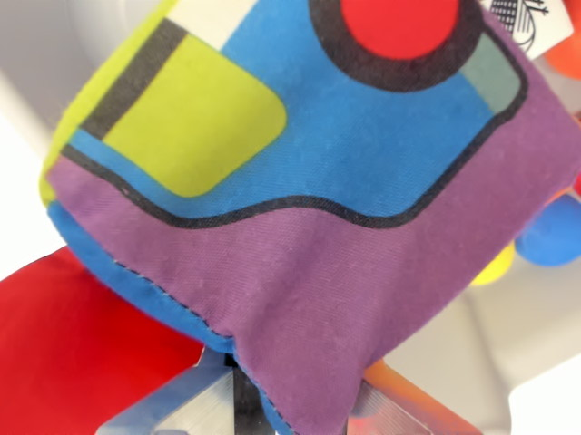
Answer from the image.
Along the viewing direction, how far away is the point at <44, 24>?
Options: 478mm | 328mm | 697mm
328mm
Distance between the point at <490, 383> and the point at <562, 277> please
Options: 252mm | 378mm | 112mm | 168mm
112mm
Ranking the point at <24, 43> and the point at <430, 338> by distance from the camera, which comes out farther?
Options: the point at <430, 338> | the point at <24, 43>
the point at <430, 338>
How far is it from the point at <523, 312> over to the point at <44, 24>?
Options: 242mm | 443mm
443mm
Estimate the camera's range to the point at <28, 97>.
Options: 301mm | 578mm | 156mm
301mm
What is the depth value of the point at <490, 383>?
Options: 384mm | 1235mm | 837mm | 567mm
384mm
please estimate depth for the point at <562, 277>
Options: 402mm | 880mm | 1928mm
402mm
